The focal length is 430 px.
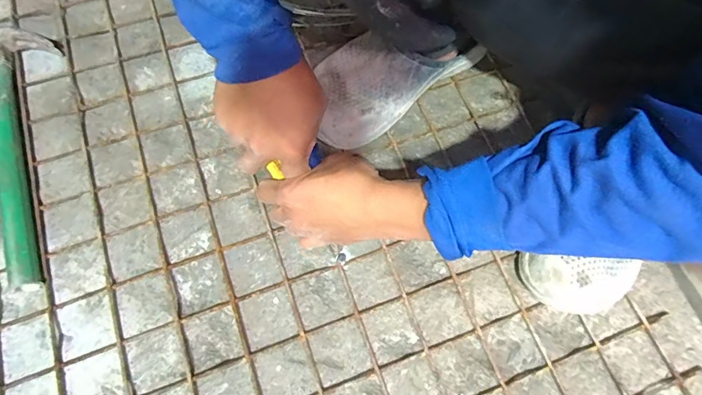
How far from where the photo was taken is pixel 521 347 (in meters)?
0.440

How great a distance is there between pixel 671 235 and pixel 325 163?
243mm

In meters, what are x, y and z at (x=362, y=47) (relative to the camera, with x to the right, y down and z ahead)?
(0.014, -0.177, 0.500)

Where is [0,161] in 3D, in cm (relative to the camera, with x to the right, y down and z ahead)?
(-37.2, -3.8, 45.7)

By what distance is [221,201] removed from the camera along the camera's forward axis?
47.1 cm

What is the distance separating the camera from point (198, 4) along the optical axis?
0.298 m

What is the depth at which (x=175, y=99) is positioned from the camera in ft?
1.699

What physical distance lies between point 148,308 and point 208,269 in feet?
0.220

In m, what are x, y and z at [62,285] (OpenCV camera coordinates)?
(-0.291, 0.088, 0.437)

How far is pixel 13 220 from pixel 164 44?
259 millimetres

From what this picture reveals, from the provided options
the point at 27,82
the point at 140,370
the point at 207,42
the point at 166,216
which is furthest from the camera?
the point at 27,82

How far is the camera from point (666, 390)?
430 millimetres

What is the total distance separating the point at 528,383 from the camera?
423mm

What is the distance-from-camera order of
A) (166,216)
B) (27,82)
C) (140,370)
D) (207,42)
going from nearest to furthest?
(207,42), (140,370), (166,216), (27,82)

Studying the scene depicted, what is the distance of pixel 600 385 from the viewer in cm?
42.7

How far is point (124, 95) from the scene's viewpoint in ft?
1.668

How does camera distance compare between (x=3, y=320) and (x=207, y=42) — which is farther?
(x=3, y=320)

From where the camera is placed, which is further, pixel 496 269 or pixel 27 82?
pixel 27 82

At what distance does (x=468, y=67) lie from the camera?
0.533m

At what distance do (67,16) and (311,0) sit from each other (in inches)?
12.42

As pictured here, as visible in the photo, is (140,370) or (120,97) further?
(120,97)

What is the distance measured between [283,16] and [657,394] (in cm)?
49.6

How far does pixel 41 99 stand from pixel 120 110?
0.091 meters
